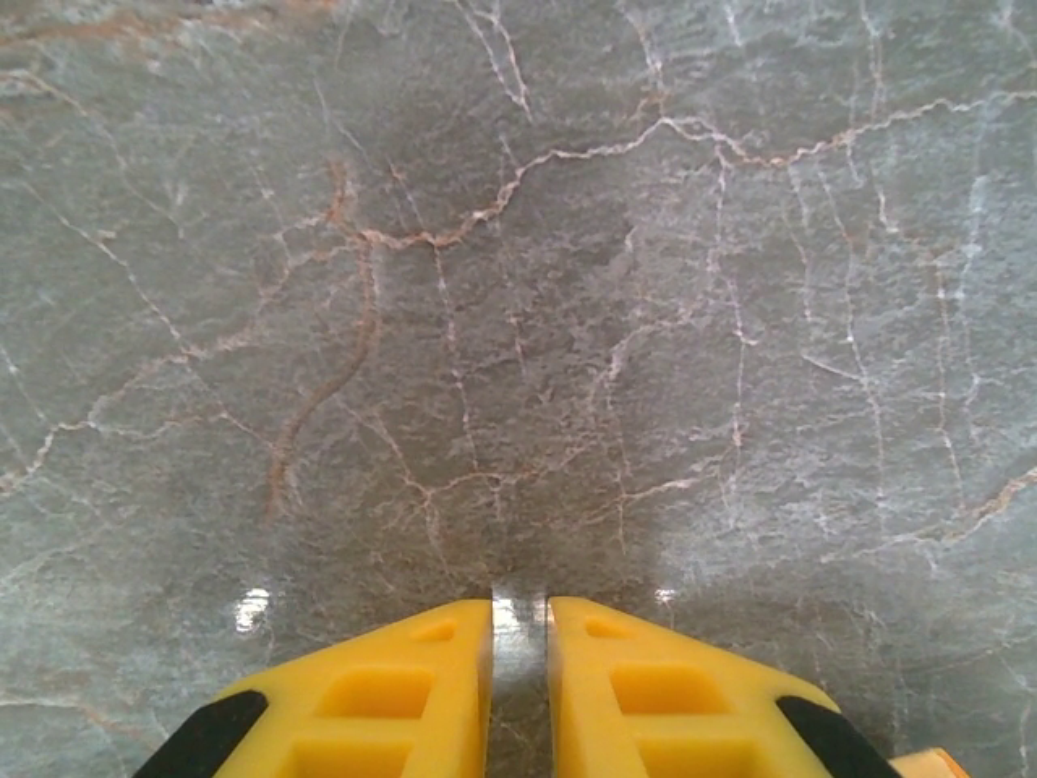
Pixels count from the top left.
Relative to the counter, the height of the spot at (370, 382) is 0.0 cm.
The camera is 7.9 cm above the counter.
